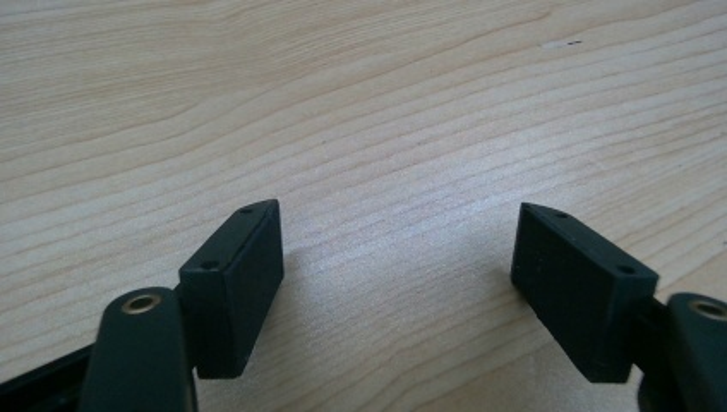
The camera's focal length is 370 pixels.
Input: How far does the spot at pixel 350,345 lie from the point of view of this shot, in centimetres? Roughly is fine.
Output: 10 cm
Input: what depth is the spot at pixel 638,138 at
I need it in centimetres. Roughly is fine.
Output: 13 cm
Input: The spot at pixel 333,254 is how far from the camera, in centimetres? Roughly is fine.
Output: 11 cm
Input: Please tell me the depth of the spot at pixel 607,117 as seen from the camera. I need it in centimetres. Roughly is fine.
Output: 14 cm
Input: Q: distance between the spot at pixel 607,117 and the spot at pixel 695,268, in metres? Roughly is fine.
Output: 0.06 m
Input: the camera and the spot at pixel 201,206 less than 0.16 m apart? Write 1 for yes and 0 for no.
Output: 1
